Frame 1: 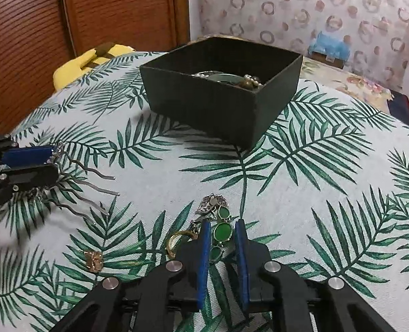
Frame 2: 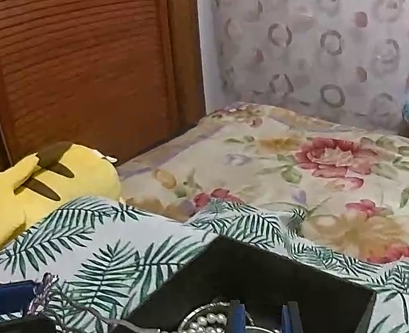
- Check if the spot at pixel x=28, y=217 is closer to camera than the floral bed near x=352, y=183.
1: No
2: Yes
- 2
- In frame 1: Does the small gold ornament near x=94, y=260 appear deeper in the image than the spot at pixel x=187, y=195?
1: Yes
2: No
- 2
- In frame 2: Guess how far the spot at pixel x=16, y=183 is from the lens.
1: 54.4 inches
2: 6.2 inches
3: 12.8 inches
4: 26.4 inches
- 4
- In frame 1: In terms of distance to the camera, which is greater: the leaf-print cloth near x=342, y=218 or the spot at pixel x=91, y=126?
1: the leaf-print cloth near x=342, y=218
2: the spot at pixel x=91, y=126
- 2
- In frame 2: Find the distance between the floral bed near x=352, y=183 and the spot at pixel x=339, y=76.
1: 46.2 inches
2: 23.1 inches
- 1
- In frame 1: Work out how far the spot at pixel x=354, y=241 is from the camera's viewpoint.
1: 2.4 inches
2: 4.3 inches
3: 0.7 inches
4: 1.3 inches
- 2
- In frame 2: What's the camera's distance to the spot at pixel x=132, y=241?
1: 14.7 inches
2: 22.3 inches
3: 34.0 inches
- 1
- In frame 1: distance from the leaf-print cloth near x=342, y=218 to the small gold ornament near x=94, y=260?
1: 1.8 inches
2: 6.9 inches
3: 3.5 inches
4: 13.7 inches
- 2
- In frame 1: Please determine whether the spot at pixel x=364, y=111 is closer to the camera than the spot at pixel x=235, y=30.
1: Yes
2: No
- 1
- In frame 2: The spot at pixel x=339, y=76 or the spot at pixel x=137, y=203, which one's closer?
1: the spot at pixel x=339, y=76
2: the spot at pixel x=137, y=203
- 2
